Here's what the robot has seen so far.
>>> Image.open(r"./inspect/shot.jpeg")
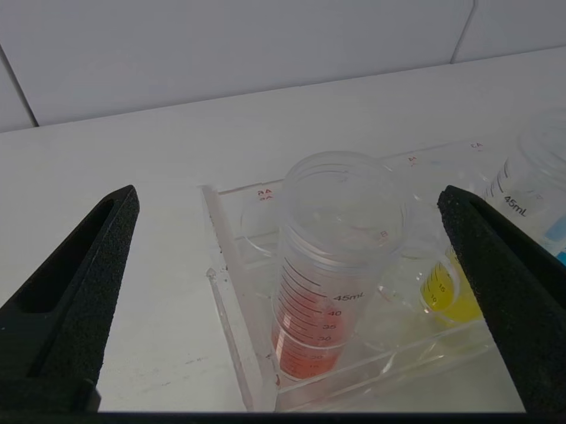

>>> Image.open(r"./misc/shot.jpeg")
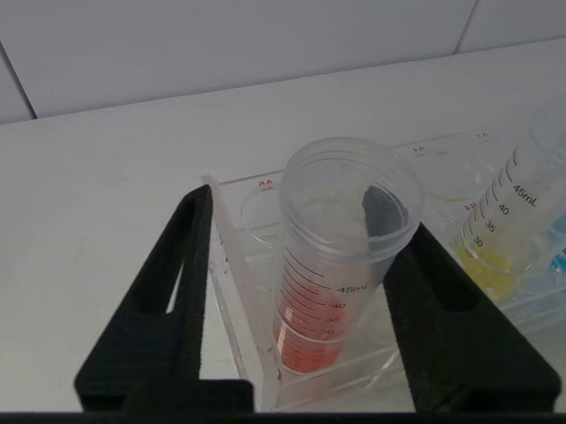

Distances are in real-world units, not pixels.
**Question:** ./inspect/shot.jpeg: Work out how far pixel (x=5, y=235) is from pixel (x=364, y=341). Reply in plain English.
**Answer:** Pixel (x=364, y=341) lies at a distance from pixel (x=5, y=235) of about 0.220 m.

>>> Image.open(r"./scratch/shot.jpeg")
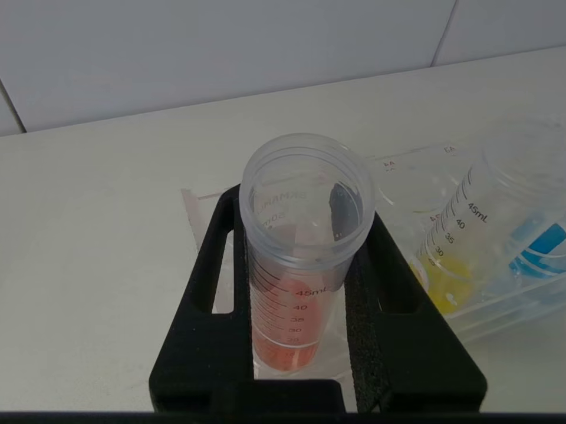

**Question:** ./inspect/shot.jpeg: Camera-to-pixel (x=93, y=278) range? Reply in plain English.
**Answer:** Seen from the camera, pixel (x=93, y=278) lies at a depth of 0.082 m.

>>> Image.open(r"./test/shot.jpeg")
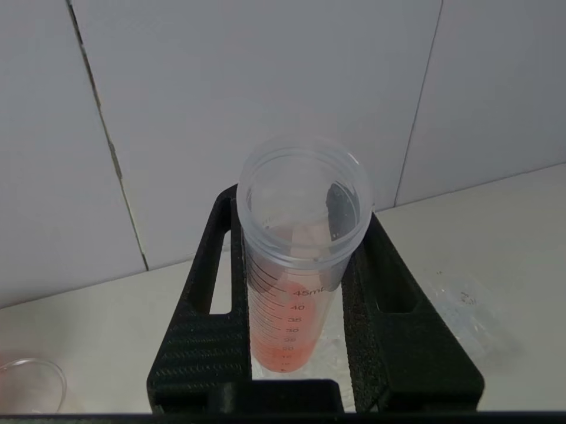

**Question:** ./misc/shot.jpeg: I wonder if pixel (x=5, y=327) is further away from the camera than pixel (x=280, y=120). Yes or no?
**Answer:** no

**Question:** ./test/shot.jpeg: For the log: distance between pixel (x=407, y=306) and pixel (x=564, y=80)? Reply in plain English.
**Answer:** The real-world distance between pixel (x=407, y=306) and pixel (x=564, y=80) is approximately 0.700 m.

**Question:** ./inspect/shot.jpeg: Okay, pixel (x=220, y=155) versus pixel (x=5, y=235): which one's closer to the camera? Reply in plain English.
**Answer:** Of pixel (x=5, y=235) and pixel (x=220, y=155), the one nearer the lens is pixel (x=5, y=235).

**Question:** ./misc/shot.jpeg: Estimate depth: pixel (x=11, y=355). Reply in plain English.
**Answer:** In camera coordinates, pixel (x=11, y=355) has a depth of 0.175 m.

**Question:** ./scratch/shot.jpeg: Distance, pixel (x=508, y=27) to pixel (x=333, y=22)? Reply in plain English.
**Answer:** A straight line from pixel (x=508, y=27) to pixel (x=333, y=22) would be 0.217 m long.

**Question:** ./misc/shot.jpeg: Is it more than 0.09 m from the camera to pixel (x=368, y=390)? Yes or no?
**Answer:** yes

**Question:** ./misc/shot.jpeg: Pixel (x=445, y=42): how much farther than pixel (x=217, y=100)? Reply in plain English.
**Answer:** From the camera, pixel (x=445, y=42) is more distant than pixel (x=217, y=100) by 0.073 m.

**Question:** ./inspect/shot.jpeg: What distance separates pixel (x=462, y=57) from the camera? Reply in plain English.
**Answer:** In camera coordinates, pixel (x=462, y=57) has a depth of 0.411 m.

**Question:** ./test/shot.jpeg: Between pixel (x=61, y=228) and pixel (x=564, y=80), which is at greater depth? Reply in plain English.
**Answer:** Seen from the camera, of pixel (x=61, y=228) and pixel (x=564, y=80) the further one is pixel (x=564, y=80).

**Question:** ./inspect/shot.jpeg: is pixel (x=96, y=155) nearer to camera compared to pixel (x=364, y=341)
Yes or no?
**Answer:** no

